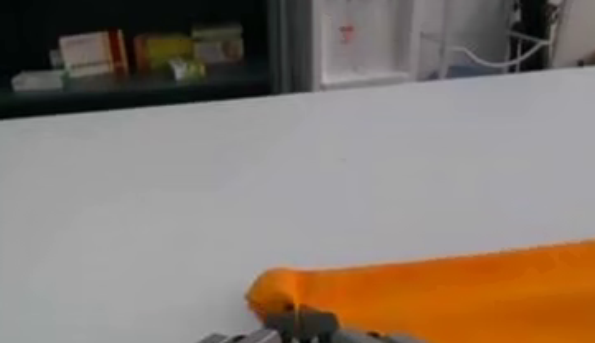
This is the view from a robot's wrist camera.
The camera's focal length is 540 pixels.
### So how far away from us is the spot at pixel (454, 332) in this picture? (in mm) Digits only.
245

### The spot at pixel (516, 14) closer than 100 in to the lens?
Yes

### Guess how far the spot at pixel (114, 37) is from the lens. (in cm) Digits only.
153.8

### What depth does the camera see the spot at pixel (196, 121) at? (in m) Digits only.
0.418

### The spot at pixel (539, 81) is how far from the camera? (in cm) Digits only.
46.9

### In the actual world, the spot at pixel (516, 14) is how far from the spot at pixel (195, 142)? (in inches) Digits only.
66.6

